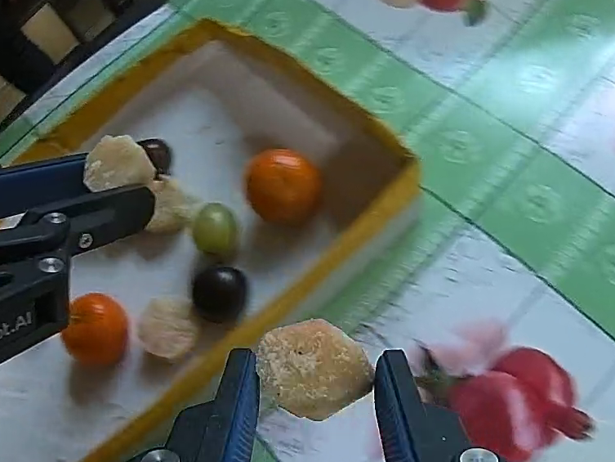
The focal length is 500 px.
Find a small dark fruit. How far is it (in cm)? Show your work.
Location: (219, 290)
Edges: (219, 264), (219, 322)
Size in pixels = 322 - 264 = 58 px
True size ≈ 2.6 cm
Distance from the camera = focal length * true size / size in pixels = 500 * 2.6 / 58 = 22.4 cm
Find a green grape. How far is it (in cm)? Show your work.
Location: (214, 231)
Edges: (215, 203), (215, 256)
Size in pixels = 256 - 203 = 53 px
True size ≈ 2.6 cm
Distance from the camera = focal length * true size / size in pixels = 500 * 2.6 / 53 = 24.5 cm
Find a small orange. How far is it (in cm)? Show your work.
Location: (282, 183)
Edges: (245, 187), (321, 187)
Size in pixels = 321 - 245 = 76 px
True size ≈ 3.6 cm
Distance from the camera = focal length * true size / size in pixels = 500 * 3.6 / 76 = 23.7 cm
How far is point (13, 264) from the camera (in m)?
0.112
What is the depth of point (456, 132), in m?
0.253
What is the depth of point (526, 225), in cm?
22.0
